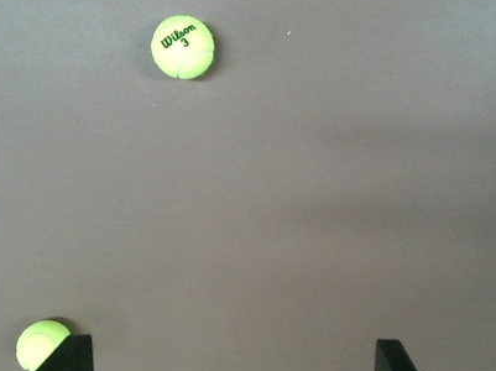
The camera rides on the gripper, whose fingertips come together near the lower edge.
offset from gripper axis to the tennis ball at column 182, row 43 (centimeters): 7.8 to the left, 18.0 up
the tennis ball at column 182, row 43 approach-axis distance ahead of gripper (centimeters): 35.9
